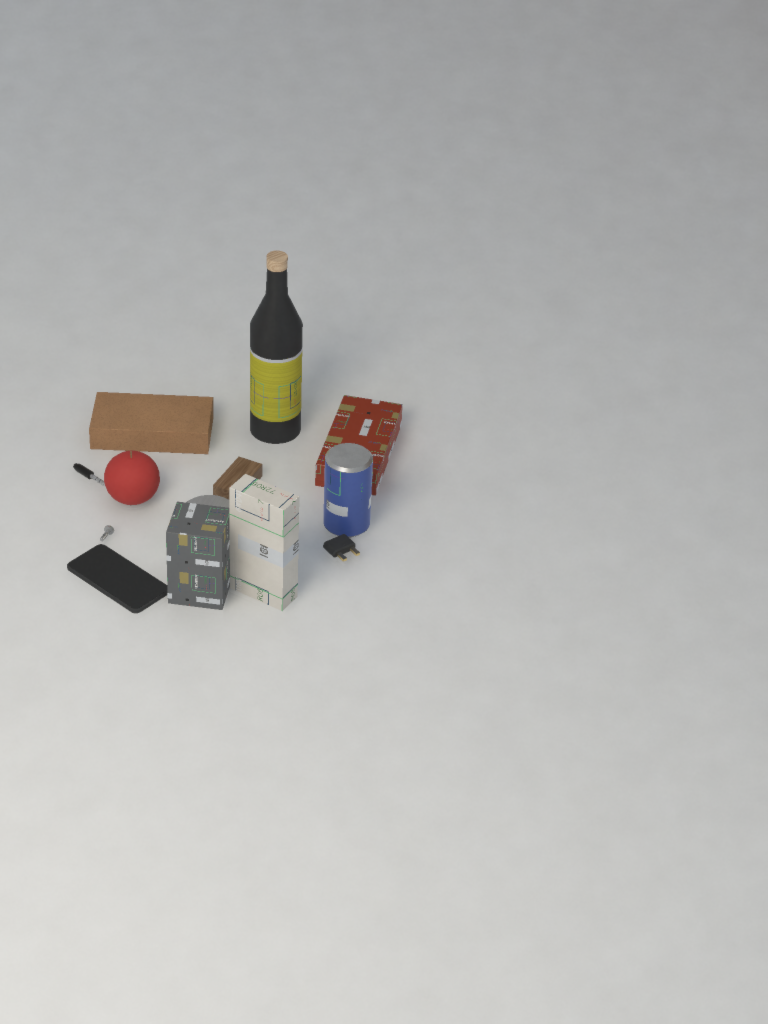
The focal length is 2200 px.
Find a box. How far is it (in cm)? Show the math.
Position in the image: (198, 555)
Edges: (198, 504), (198, 606)
Size in pixels = 606 − 504 = 102 px
Real size ≈ 13.9 cm
Depth = focal length × real size ÷ size in pixels = 2200 × 13.9 ÷ 102 = 299.8 cm
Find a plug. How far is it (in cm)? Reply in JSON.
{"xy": [87, 473], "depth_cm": 315.4}
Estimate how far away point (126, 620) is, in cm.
292.5
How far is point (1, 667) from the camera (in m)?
2.843
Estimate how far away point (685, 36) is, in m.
4.358
